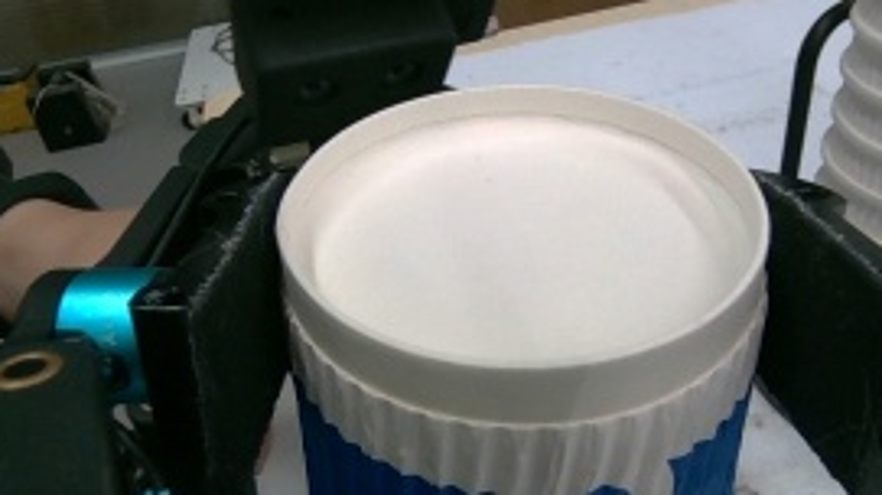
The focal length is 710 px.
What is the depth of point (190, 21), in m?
2.421
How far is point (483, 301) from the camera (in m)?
0.083
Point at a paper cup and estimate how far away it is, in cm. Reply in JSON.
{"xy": [525, 226], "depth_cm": 9.4}
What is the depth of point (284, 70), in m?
0.132
